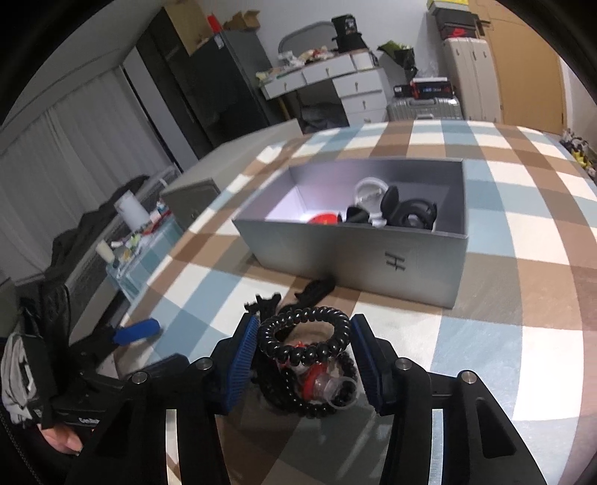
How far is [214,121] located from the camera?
1.97 m

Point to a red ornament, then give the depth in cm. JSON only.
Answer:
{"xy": [312, 381], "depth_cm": 11.6}

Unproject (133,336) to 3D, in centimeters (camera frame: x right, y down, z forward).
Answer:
(-18.2, 8.1, 18.4)

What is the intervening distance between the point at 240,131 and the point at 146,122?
1724 millimetres

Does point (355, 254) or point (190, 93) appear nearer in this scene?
point (355, 254)

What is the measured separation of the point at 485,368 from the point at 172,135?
330.2 cm

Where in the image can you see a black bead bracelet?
(317, 405)

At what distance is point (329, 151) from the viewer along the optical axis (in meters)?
0.42

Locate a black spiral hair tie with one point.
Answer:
(304,336)

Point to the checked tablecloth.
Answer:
[504, 336]

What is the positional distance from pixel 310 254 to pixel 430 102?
1.36 meters

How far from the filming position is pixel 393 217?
0.17m

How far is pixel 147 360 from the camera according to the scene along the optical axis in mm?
198

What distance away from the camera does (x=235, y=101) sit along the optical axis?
1.65 m

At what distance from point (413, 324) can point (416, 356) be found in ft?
0.08

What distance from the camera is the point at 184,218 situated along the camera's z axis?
695 mm

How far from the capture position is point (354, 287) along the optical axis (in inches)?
6.75

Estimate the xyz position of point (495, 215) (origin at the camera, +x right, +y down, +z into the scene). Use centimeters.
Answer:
(18.5, -4.3, 16.4)

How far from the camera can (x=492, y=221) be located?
6.37 inches

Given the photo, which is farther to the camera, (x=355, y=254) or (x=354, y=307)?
(x=354, y=307)

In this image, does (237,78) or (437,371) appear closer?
(437,371)

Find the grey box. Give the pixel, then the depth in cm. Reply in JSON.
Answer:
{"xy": [358, 257], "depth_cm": 14.3}
